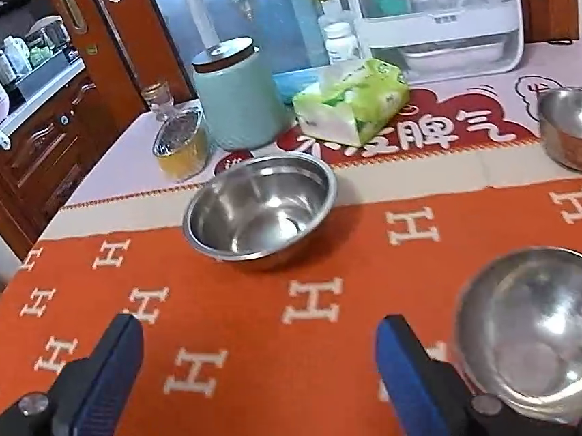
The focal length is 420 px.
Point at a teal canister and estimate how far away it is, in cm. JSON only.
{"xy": [232, 80], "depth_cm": 51.7}
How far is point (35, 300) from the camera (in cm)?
47.1
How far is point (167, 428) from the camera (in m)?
0.291
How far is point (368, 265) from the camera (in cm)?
35.7
